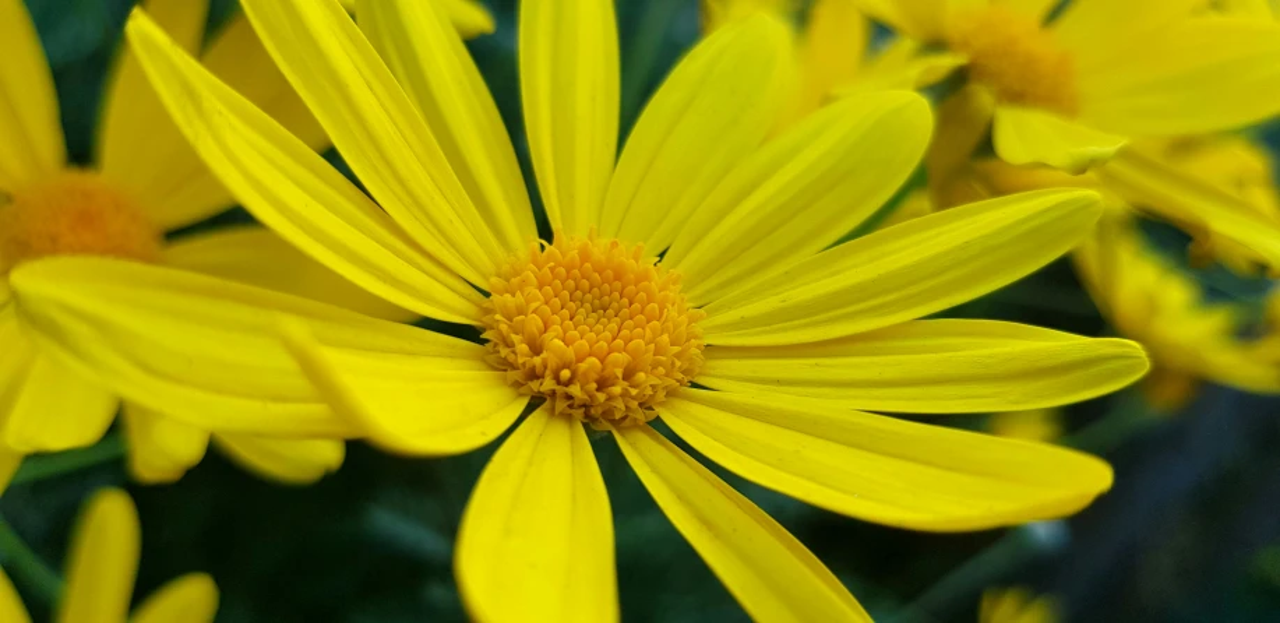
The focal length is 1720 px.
1. What's the distance from my viewpoint to the yellow petal located at 937,366 in mm? A rough figure will do.
98 millimeters
2. Check whether the distance from the camera to the daisy-like bloom located at 1169,319 is below 380 millimeters. Return a boolean.
true
3. Does the flower disc florets located at 592,330 lie beyond 200 millimeters of the camera? Return a boolean.
false
